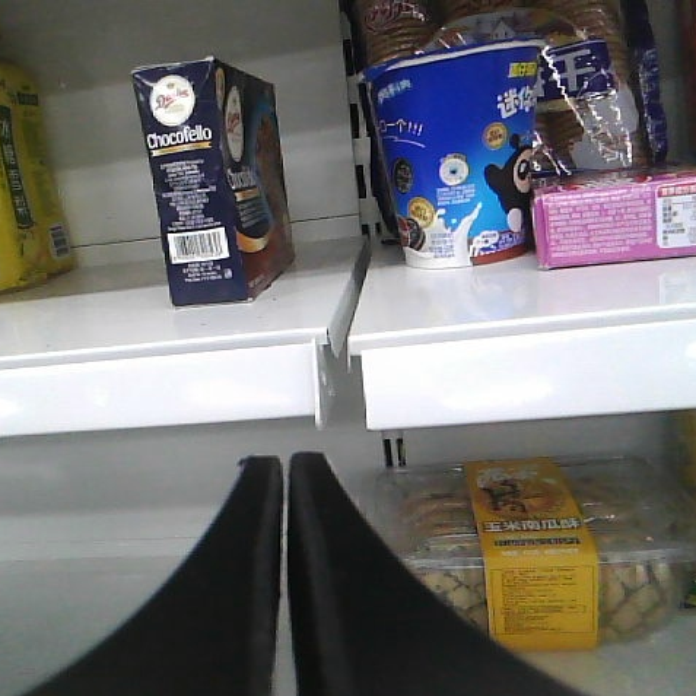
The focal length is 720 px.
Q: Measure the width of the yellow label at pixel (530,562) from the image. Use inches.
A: 2.9 inches
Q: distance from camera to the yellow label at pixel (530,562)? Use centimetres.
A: 48.4 centimetres
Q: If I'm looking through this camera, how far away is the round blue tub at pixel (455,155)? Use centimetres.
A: 36.2 centimetres
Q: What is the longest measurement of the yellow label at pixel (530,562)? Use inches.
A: 5.9 inches
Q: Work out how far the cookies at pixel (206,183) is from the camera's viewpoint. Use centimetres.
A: 35.1 centimetres
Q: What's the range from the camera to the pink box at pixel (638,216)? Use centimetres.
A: 32.2 centimetres
